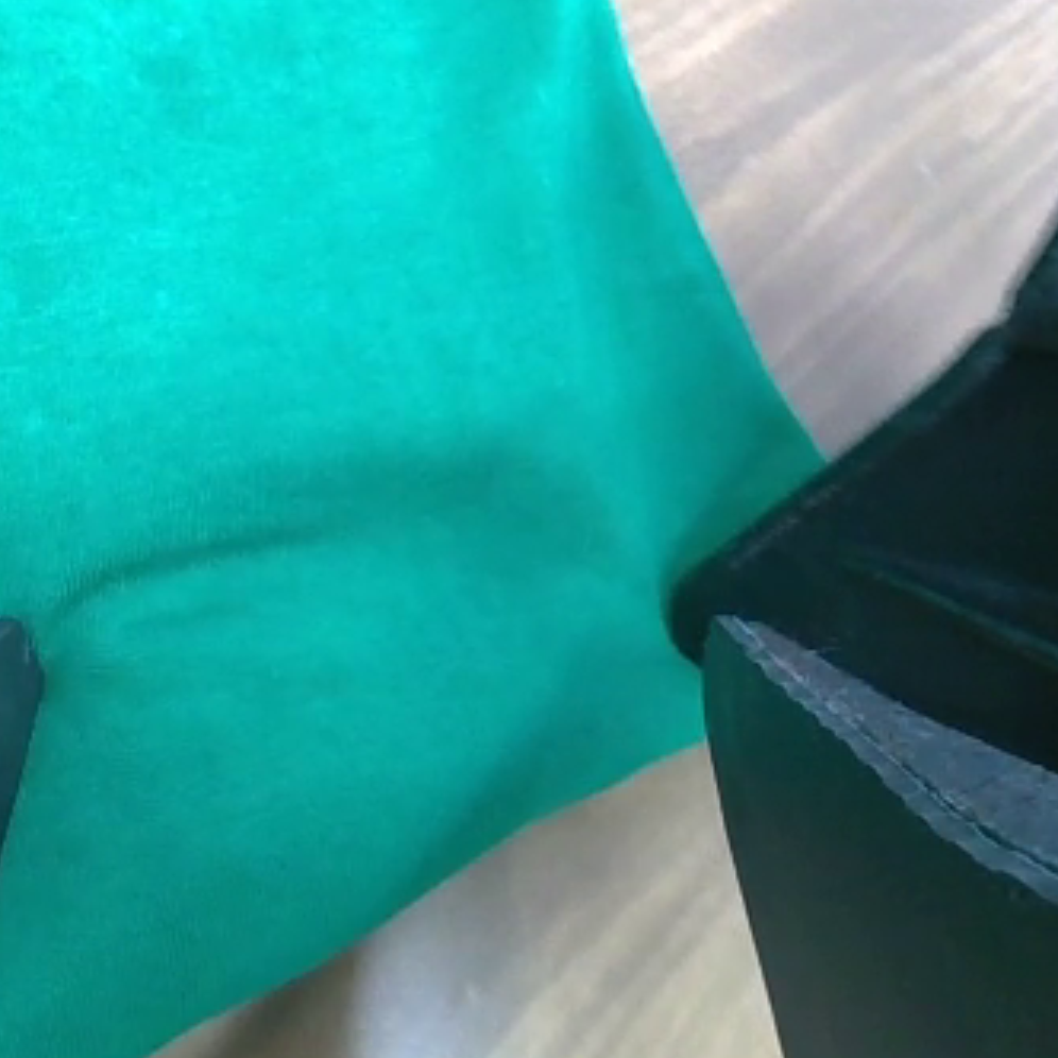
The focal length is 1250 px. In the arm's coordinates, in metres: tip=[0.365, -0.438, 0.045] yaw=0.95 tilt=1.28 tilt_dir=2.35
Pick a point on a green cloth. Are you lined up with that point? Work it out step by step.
Green cloth: at (55, 176)
Where the gripper would land, going straight down: (285, 684)
Offset right in the image ~ -0.038 m
Offset up in the image ~ 0.065 m
Image right, in the arm's axes = (cos(yaw), sin(yaw)) = (cos(0.95), sin(0.95)) = (0.582, 0.813)
Image up, in the arm's axes = (-sin(yaw), cos(yaw)) = (-0.813, 0.582)
Move = offset right * image right + offset up * image up = -0.038 * (0.582, 0.813) + 0.065 * (-0.813, 0.582) = (-0.075, 0.007) m
New position = tip + move = (0.365, -0.438) + (-0.075, 0.007) = (0.290, -0.431) m
Distance to move = sqrt((-0.075)**2 + 0.007**2) = 0.075 m
Lined up (within 0.02 m)? 0.075 >= 0.02, so no
